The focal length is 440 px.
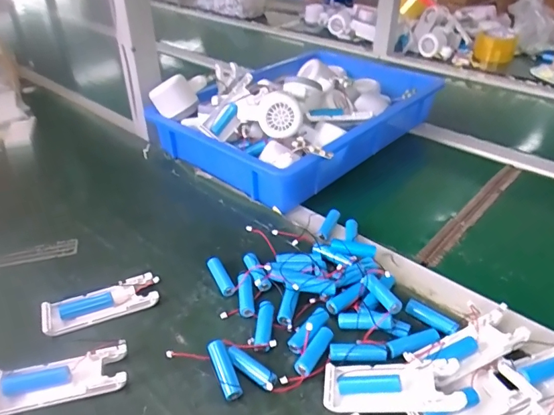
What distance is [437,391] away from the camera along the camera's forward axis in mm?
337

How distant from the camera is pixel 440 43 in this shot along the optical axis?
107.1 cm

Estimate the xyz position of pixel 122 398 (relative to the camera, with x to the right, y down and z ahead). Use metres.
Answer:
(-0.126, 0.157, 0.360)

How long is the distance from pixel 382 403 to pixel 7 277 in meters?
0.422

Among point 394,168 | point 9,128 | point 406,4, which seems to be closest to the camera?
point 394,168

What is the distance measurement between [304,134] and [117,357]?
1.155 ft

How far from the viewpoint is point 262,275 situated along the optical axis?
17.69 inches

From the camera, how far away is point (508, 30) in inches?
43.72

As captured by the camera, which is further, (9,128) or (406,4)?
(406,4)

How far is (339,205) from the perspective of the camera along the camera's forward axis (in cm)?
63.1

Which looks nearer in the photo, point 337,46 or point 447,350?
point 447,350

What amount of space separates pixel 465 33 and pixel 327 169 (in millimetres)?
814

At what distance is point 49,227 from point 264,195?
27.1 cm

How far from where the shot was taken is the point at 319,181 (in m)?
0.572

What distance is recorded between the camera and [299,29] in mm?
1373

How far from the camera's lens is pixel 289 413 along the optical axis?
350mm

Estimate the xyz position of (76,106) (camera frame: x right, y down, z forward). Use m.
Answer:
(-0.390, -0.196, 0.850)

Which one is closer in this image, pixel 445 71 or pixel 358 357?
pixel 358 357

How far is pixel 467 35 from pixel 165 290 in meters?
1.053

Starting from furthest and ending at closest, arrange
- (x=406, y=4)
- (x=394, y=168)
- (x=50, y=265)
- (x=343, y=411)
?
(x=406, y=4), (x=394, y=168), (x=50, y=265), (x=343, y=411)

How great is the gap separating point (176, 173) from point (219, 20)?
1022 mm

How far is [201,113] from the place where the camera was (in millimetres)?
617

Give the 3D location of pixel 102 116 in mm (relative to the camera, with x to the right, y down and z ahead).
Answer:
(-328, -172, 823)
